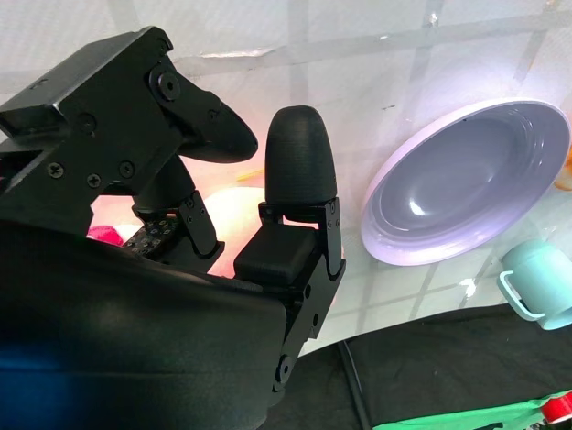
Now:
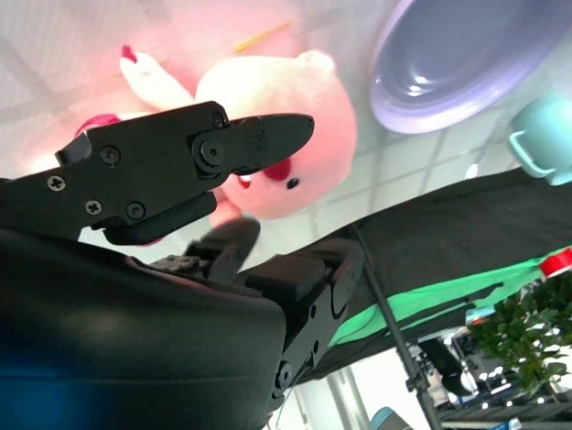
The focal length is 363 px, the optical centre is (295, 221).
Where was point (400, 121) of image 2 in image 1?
[390, 252]
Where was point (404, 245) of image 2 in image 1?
[395, 367]
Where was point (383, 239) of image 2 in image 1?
[374, 359]
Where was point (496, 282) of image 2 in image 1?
[495, 422]
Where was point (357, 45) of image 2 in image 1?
[352, 184]
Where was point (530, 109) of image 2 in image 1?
[518, 251]
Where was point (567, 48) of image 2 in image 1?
[548, 202]
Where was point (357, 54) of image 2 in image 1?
[351, 191]
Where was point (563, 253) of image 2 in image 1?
[566, 397]
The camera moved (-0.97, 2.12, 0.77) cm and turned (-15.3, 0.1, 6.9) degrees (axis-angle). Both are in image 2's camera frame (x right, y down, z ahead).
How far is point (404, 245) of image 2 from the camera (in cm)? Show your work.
In image 1: (395, 367)
Lens distortion: small
With the camera's turn undone = (395, 367) rotated by (15.3, -0.1, -6.9) degrees = (398, 251)
Disparity in x = 398 − 404 = -6 px, too small to triangulate
Depth ≈ 90.9 cm
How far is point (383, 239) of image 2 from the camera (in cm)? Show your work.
In image 1: (374, 359)
Lens distortion: small
With the camera's turn undone = (374, 359) rotated by (15.3, -0.1, -6.9) degrees = (378, 247)
Disparity in y = 247 − 239 = 8 px, too small to triangulate
Depth ≈ 91.4 cm
